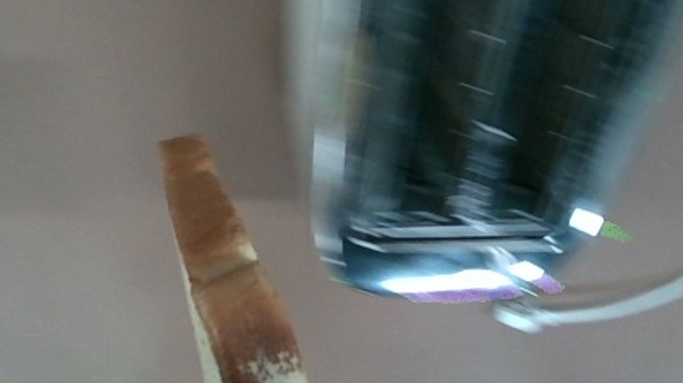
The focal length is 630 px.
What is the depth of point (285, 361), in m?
0.142
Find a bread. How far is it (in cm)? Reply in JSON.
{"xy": [256, 378], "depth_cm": 14.0}
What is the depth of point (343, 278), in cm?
33.9
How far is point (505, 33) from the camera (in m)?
0.264
